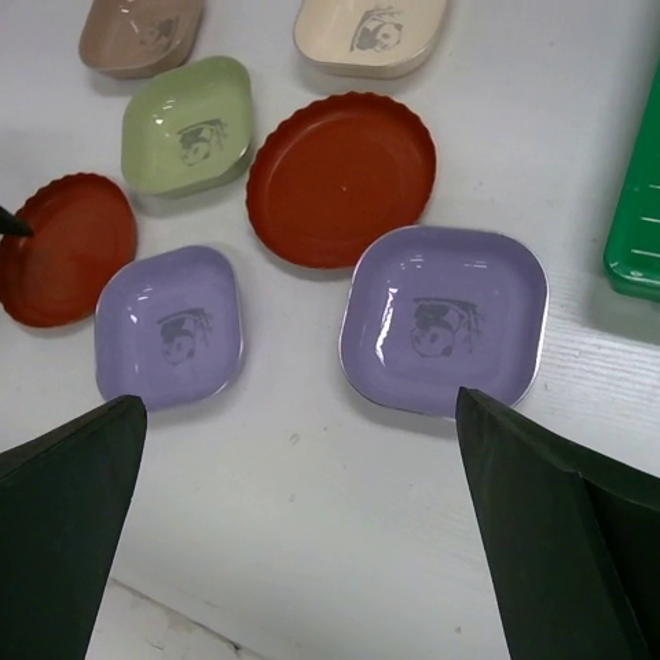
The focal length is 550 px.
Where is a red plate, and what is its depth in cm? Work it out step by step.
Location: (341, 175)
Opposite edges: (257, 234), (421, 123)
Size in pixels = sqrt((421 - 257)^2 + (234 - 123)^2) = 198 px
Real size: about 17.3 cm
Depth = focal length * real size / size in pixels = 550 * 17.3 / 198 = 48.1 cm
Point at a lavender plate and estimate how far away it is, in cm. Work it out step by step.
Location: (448, 303)
Opposite edges: (346, 306), (541, 336)
Size in pixels = sqrt((541 - 346)^2 + (336 - 306)^2) = 197 px
Real size: about 14.4 cm
Depth = focal length * real size / size in pixels = 550 * 14.4 / 197 = 40.2 cm
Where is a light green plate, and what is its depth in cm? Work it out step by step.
Location: (189, 117)
Opposite edges: (123, 126), (252, 126)
Size in pixels = 252 - 123 = 129 px
Real size: about 13.6 cm
Depth = focal length * real size / size in pixels = 550 * 13.6 / 129 = 58.0 cm
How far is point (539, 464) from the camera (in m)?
0.094
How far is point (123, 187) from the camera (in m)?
0.571
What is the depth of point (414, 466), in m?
0.406
